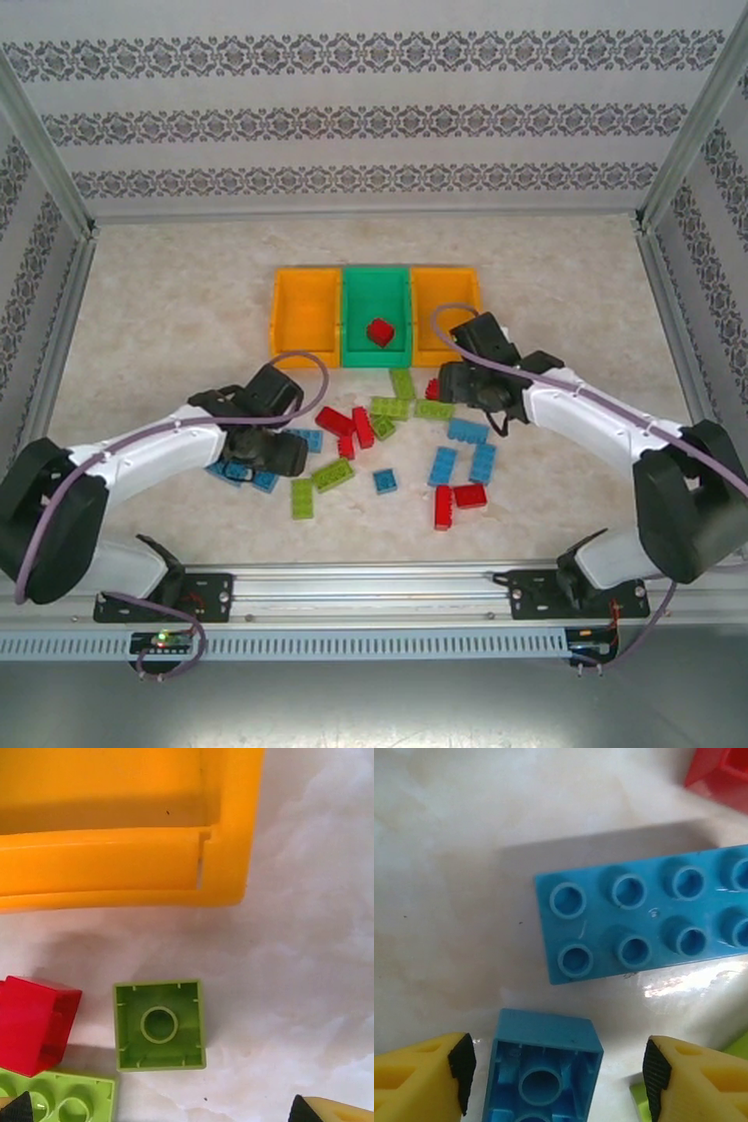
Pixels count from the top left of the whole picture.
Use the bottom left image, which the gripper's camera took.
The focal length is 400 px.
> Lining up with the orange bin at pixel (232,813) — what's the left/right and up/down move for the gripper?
Needs 21mm right and 63mm up to point at the orange bin at pixel (232,813).
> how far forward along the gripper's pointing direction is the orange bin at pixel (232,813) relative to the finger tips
52mm forward.
